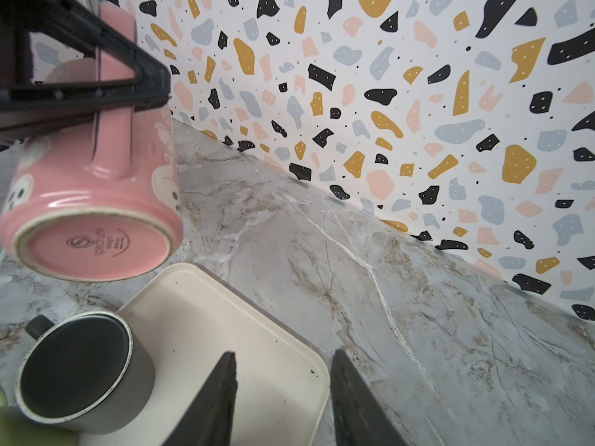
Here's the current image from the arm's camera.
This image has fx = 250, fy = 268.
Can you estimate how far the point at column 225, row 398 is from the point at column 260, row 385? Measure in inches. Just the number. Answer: 10.3
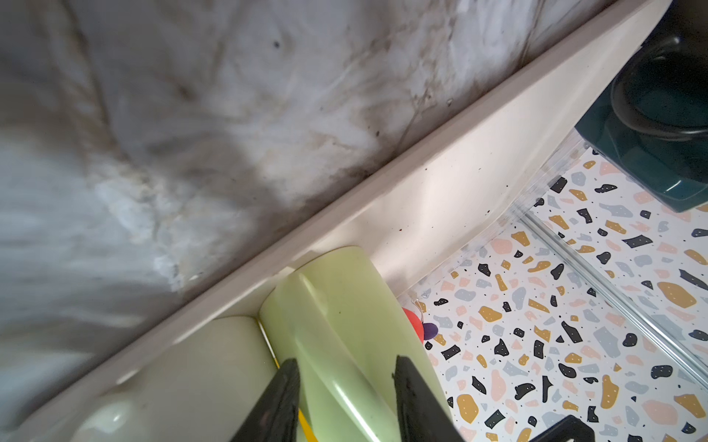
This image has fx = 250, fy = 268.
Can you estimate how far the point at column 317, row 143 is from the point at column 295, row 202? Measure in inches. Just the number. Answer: 1.0
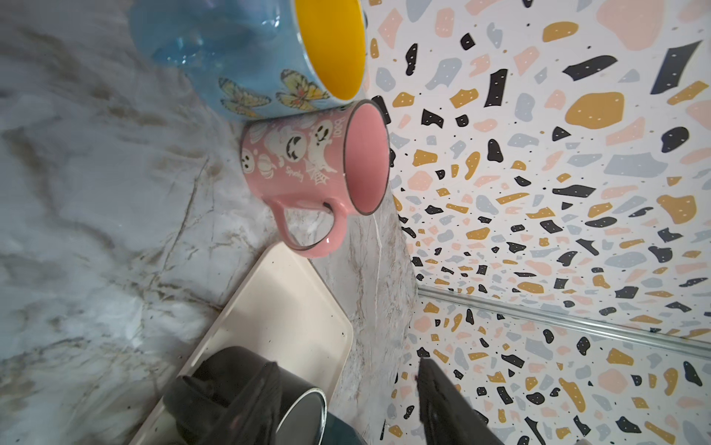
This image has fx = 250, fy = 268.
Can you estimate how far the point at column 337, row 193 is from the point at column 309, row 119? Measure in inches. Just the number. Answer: 2.3
